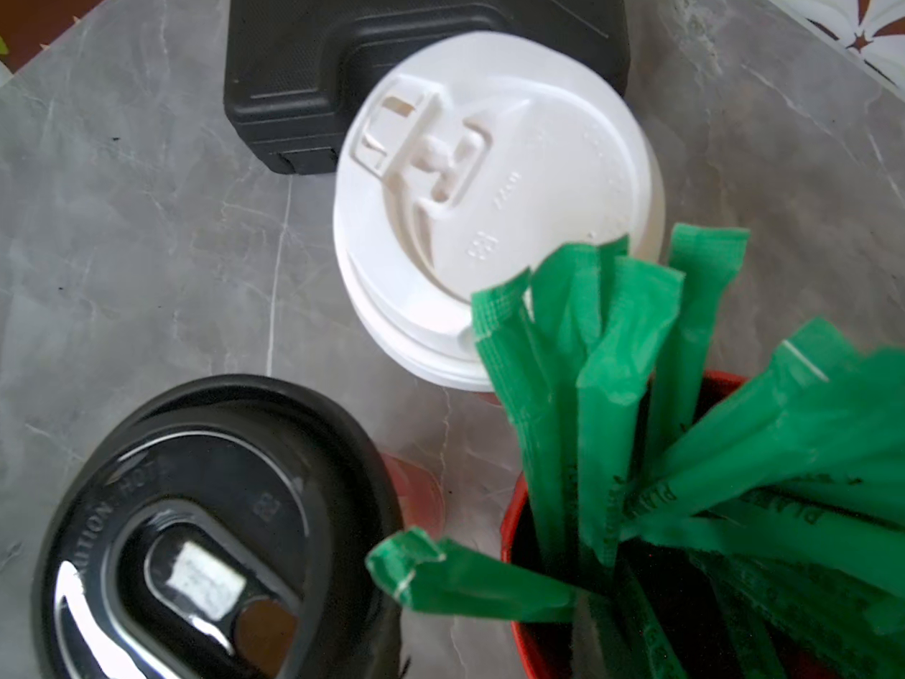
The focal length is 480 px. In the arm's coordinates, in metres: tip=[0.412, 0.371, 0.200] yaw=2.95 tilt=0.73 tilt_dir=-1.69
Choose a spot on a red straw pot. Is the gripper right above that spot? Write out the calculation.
Red straw pot: pixel (531, 647)
Where the gripper would land: (476, 636)
Offset right in the image ≈ 0.012 m
Offset up in the image ≈ -0.011 m
Image right, in the arm's axes = (cos(yaw), sin(yaw)) = (cos(2.95), sin(2.95)) = (-0.982, 0.190)
Image up, in the arm's axes = (-sin(yaw), cos(yaw)) = (-0.190, -0.982)
Move = offset right × image right + offset up × image up = 0.012 × (-0.982, 0.190) + (-0.011) × (-0.190, -0.982) = (-0.010, 0.013) m
Target = tip + move = (0.412, 0.371) + (-0.010, 0.013) = (0.402, 0.384) m
Length of the move = √((-0.010)² + 0.013²) = 0.016 m
Lined up (within 0.02 m)? 0.016 < 0.02, so yes
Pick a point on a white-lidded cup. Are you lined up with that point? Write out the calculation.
White-lidded cup: pixel (496, 215)
Where the gripper would land: (476, 636)
Offset right in the image ≈ 0.004 m
Offset up in the image ≈ 0.087 m
Image right, in the arm's axes = (cos(yaw), sin(yaw)) = (cos(2.95), sin(2.95)) = (-0.982, 0.190)
Image up, in the arm's axes = (-sin(yaw), cos(yaw)) = (-0.190, -0.982)
Move = offset right × image right + offset up × image up = 0.004 × (-0.982, 0.190) + 0.087 × (-0.190, -0.982) = (-0.020, -0.085) m
Target = tip + move = (0.412, 0.371) + (-0.020, -0.085) = (0.392, 0.286) m
Length of the move = √((-0.020)² + (-0.085)²) = 0.087 m
Lined up (within 0.02 m)? 0.087 ≥ 0.02, so no
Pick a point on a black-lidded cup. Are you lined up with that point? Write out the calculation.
Black-lidded cup: pixel (204, 565)
Where the gripper would land: (476, 636)
Offset right in the image ≈ -0.062 m
Offset up in the image ≈ 0.010 m
Image right, in the arm's axes = (cos(yaw), sin(yaw)) = (cos(2.95), sin(2.95)) = (-0.982, 0.190)
Image up, in the arm's axes = (-sin(yaw), cos(yaw)) = (-0.190, -0.982)
Move = offset right × image right + offset up × image up = -0.062 × (-0.982, 0.190) + 0.010 × (-0.190, -0.982) = (0.059, -0.022) m
Target = tip + move = (0.412, 0.371) + (0.059, -0.022) = (0.471, 0.349) m
Length of the move = √(0.059² + (-0.022)²) = 0.063 m
Lined up (within 0.02 m)? 0.063 ≥ 0.02, so no
